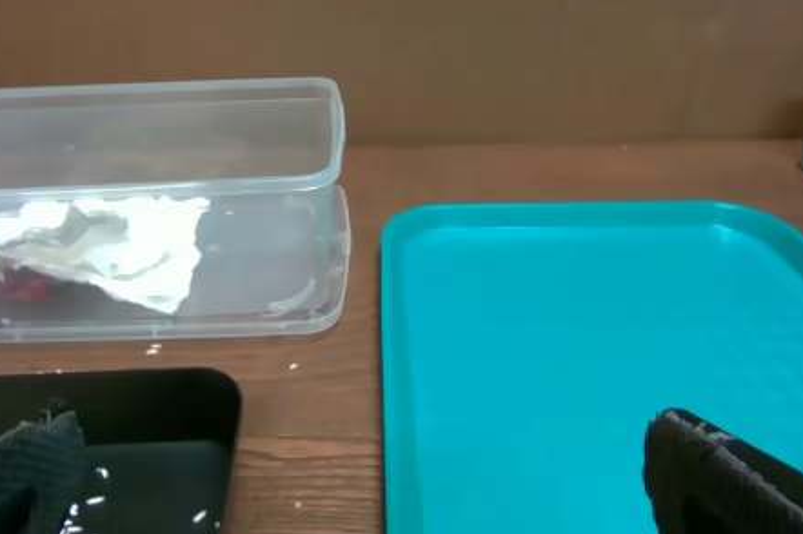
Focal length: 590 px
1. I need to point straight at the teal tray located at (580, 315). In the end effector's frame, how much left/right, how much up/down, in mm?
Right by 134mm, down by 143mm
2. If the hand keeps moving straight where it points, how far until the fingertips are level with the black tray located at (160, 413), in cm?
About 14.4cm
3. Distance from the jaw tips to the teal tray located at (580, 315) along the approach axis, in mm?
About 238mm
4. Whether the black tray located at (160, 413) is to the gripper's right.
No
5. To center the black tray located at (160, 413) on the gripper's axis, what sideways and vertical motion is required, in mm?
Left by 99mm, down by 135mm
